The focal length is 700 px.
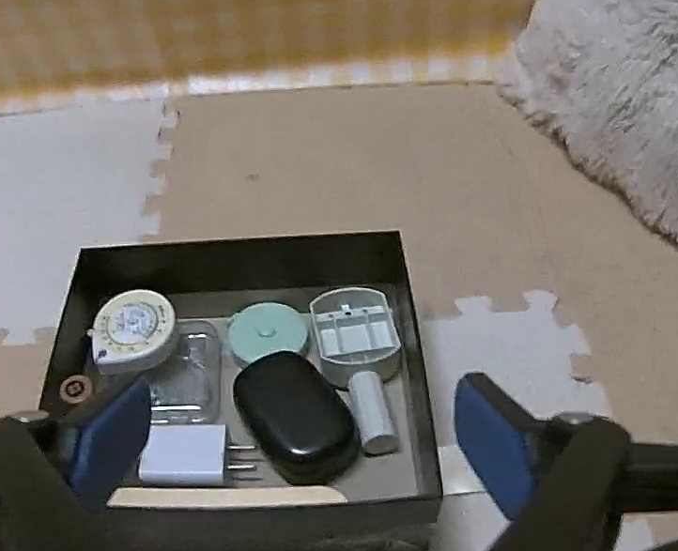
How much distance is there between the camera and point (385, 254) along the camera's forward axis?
43.3 cm

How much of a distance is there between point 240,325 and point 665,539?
0.287 m

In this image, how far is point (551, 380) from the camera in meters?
0.425

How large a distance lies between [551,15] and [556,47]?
0.036 metres

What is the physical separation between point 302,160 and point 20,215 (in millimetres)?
246

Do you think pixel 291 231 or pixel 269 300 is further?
pixel 291 231

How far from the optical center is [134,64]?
636 millimetres

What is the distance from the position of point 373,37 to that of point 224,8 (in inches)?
5.63

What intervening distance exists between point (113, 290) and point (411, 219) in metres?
0.228

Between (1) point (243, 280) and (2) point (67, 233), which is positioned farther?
(2) point (67, 233)

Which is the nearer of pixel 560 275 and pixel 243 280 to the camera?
pixel 243 280

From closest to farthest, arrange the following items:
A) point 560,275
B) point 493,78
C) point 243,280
1. point 243,280
2. point 560,275
3. point 493,78

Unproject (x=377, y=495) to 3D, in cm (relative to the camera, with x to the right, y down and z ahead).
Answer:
(2.2, 12.2, 37.4)

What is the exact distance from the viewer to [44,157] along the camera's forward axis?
60.1 centimetres

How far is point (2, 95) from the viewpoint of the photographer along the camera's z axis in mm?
649

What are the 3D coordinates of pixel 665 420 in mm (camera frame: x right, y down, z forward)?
(204, 94, 399)

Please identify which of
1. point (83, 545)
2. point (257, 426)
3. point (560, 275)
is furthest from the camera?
point (560, 275)

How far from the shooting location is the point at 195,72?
655 millimetres

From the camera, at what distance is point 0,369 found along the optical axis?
436 millimetres

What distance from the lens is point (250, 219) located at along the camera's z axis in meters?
0.536

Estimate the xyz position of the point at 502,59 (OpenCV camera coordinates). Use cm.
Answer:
(16.4, -21.1, 65.7)

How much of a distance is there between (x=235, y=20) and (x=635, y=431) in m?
0.474

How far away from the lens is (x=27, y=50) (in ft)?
1.983
